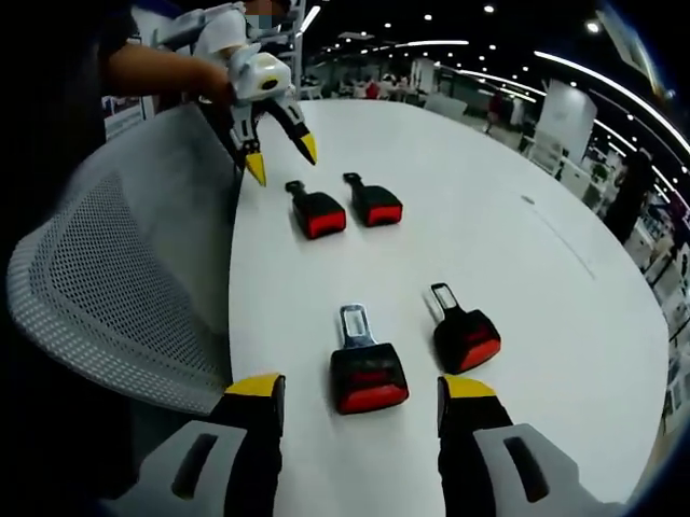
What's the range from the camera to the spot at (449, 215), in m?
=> roughly 0.329 m
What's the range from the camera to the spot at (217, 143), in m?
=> roughly 0.338 m
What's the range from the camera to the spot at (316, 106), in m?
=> roughly 1.069 m
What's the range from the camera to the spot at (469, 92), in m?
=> roughly 3.624 m
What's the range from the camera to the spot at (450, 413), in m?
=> roughly 0.069 m
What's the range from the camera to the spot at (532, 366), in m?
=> roughly 0.165 m
